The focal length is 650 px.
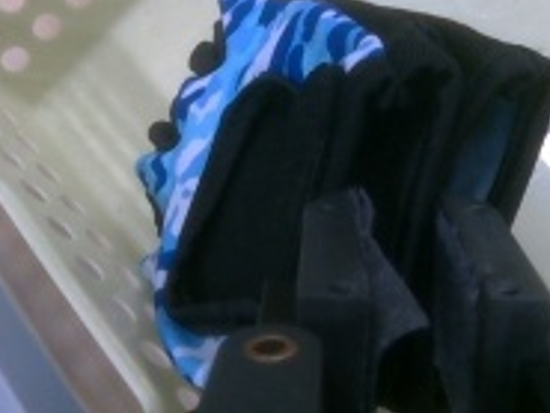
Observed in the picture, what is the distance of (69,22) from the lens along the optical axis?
0.224 metres

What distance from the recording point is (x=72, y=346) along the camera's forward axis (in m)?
0.208

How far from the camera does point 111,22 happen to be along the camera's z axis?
0.765 ft

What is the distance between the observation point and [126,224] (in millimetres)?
212

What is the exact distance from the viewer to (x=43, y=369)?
122 mm

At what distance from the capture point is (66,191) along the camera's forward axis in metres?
0.219

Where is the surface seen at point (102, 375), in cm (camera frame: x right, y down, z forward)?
(-5.1, 5.1, 20.2)

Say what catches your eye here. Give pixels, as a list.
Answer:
- cloth [301, 123]

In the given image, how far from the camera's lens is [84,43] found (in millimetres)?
232

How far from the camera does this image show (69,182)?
224 mm

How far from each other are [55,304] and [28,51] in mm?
84

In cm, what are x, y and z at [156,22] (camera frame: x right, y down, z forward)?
(-4.1, -6.4, 22.9)
